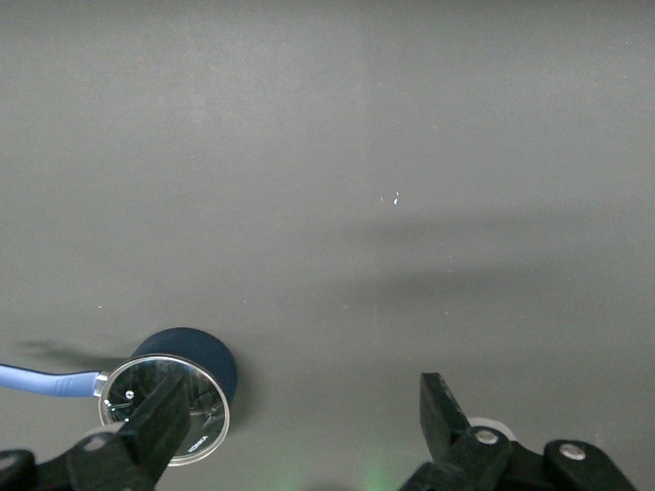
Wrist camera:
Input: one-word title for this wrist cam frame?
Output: Cookware
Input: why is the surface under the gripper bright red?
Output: It isn't red, the surface is a plain grey.
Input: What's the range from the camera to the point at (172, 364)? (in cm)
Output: 50.7 centimeters
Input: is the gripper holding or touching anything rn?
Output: The gripper's jaws are open with nothing between them, though the left one overlaps the round glass-topped item in view, so I can't tell if it's touching it.
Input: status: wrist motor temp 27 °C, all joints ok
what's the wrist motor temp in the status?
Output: The wrist motor is at 27 °C.
